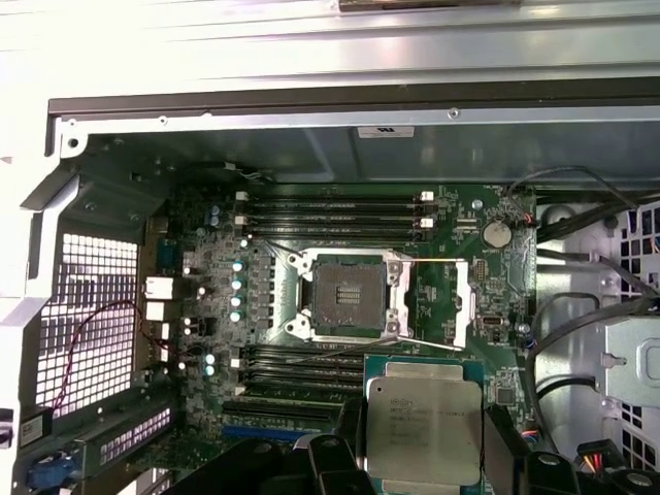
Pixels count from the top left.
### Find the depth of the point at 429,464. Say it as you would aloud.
Six inches.

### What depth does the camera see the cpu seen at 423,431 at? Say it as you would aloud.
Six inches.

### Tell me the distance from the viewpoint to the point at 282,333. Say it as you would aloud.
Thirteen inches.

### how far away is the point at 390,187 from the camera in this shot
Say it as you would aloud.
Thirteen inches.

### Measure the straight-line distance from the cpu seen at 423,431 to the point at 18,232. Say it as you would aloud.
Seventeen inches.

